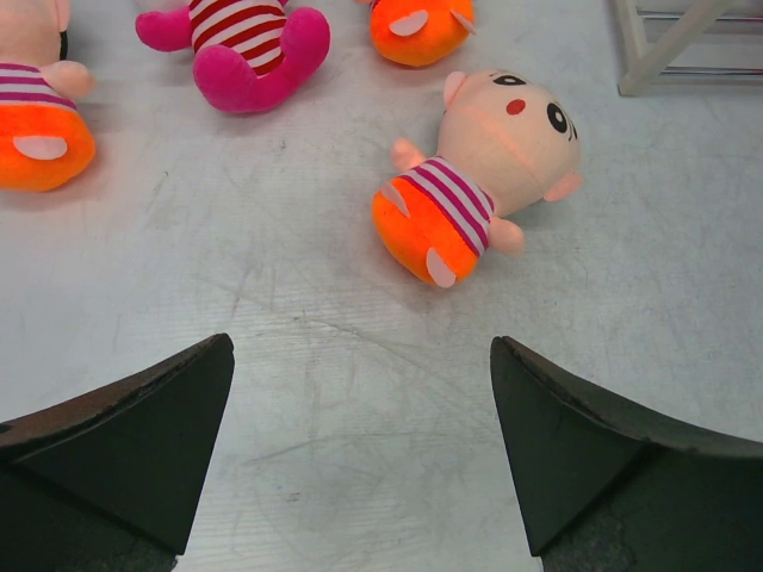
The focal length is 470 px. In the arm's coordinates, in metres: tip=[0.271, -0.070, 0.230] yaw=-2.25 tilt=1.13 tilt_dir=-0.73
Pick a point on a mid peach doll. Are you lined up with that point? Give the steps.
Mid peach doll: pixel (507, 155)
Spot straight below the gripper: (339, 379)
Offset right in the image ≈ 0.103 m
Offset up in the image ≈ 0.146 m
Image right, in the arm's axes = (cos(yaw), sin(yaw)) = (cos(-2.25), sin(-2.25)) = (-0.628, -0.778)
Image up, in the arm's axes = (-sin(yaw), cos(yaw)) = (0.778, -0.628)
Move = offset right × image right + offset up × image up = 0.103 × (-0.628, -0.778) + 0.146 × (0.778, -0.628) = (0.049, -0.172) m
Goal = tip + move = (0.271, -0.070) + (0.049, -0.172) = (0.320, -0.242) m
Length of the move = √(0.049² + (-0.172)²) = 0.179 m
Lined up (within 0.02 m)? 0.179 ≥ 0.02, so no
